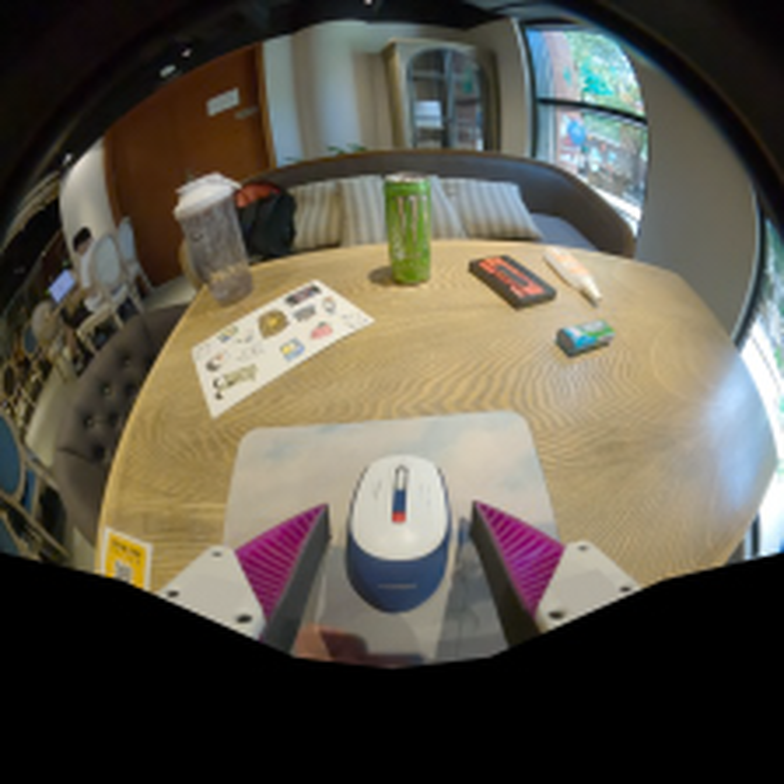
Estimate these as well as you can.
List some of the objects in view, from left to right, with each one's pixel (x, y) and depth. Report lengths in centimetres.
1. clear plastic cup: [204, 211]; 30.0 cm
2. white sticker sheet: [236, 362]; 33.5 cm
3. gray mouse pad: [278, 474]; 23.7 cm
4. striped pillow: [316, 215]; 108.4 cm
5. striped pillow: [365, 194]; 101.7 cm
6. white and blue computer mouse: [400, 516]; 16.9 cm
7. green beverage can: [407, 194]; 30.8 cm
8. striped pillow: [484, 208]; 100.0 cm
9. black and red box: [512, 281]; 37.9 cm
10. white pen: [561, 260]; 41.3 cm
11. blue and green battery: [596, 334]; 29.7 cm

